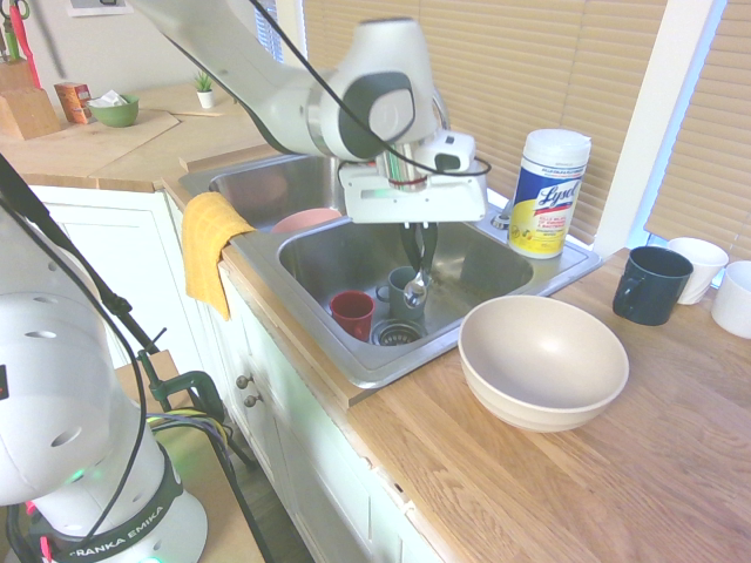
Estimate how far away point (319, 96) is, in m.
0.47
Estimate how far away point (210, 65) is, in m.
0.45
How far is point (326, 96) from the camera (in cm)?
46.9
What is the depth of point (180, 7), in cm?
32.9
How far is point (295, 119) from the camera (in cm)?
50.2
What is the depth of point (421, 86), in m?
0.53
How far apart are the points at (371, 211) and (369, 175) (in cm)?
5.6
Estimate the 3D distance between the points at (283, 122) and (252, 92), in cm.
4.4
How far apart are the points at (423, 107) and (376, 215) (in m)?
0.17
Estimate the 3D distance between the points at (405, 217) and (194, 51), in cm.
33.1
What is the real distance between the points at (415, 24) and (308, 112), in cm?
15.7
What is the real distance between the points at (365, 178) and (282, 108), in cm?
15.8
